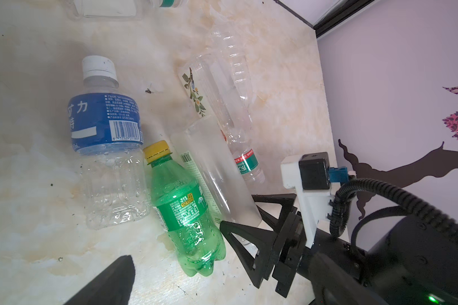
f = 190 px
### Is the horizontal gap from the cap at pixel column 99, row 65 to the right edge bigger than half the image width?
Yes

### When passing the green bottle at pixel column 177, row 198 over to the cap at pixel column 99, row 65, does the object travel leftward in the photo?
Yes

